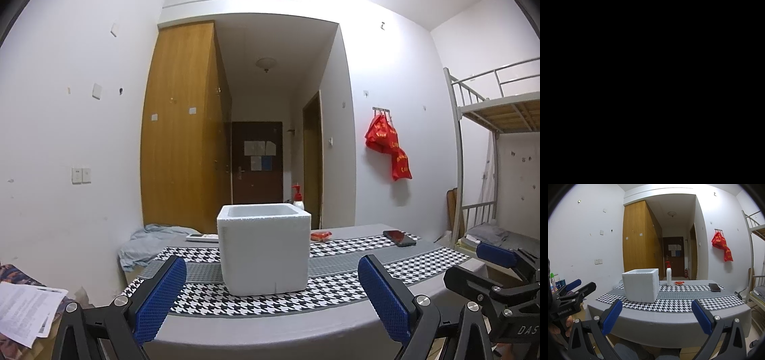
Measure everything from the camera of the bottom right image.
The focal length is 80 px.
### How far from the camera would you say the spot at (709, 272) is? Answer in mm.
I'd estimate 1386 mm.

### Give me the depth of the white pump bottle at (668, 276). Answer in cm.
Around 66.7 cm.

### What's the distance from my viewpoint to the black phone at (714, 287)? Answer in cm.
I'd estimate 51.6 cm.

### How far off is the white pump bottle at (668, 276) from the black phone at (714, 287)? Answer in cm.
I get 38.2 cm.

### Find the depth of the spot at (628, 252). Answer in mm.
Roughly 1793 mm from the viewpoint.

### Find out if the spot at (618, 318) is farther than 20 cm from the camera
yes

